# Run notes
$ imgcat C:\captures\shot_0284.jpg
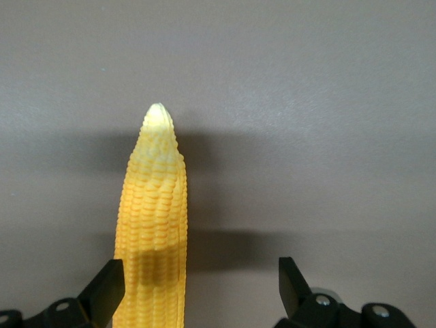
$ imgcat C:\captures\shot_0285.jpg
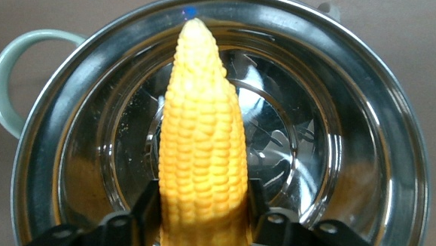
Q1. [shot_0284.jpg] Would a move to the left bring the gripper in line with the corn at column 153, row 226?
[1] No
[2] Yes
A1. [2] Yes

